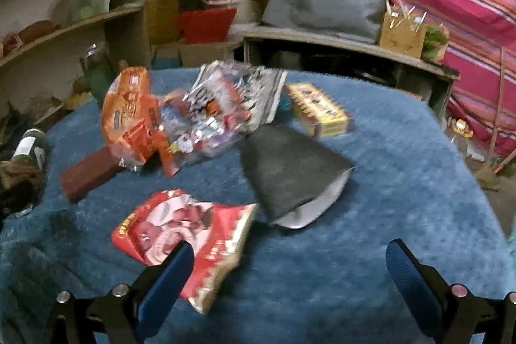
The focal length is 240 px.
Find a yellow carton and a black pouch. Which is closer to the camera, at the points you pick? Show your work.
Yellow carton: at (322, 108), depth ≈ 30.6 cm
Black pouch: at (292, 177), depth ≈ 17.0 cm
Depths: 17.0 < 30.6
Closer: black pouch
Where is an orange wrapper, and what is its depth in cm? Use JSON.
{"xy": [131, 112], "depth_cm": 24.6}
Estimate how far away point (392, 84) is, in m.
0.756
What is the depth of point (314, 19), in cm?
74.1
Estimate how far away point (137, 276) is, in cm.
13.3
